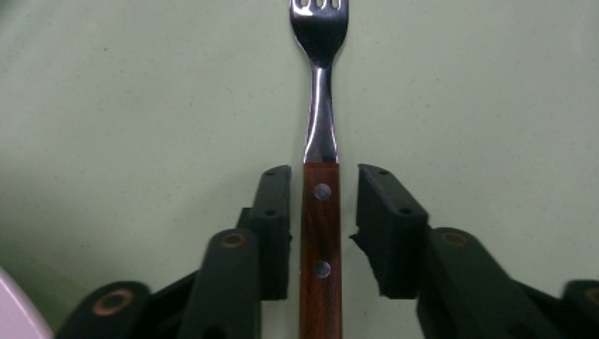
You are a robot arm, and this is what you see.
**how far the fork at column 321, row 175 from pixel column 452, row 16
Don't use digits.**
Ten centimetres

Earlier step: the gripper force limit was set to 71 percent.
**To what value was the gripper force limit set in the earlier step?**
The gripper force limit was set to 71 percent.

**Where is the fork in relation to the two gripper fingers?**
The handle of the fork is between the two gripper fingers.

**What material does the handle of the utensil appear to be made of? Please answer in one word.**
Wood

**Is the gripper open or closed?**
The gripper is open.

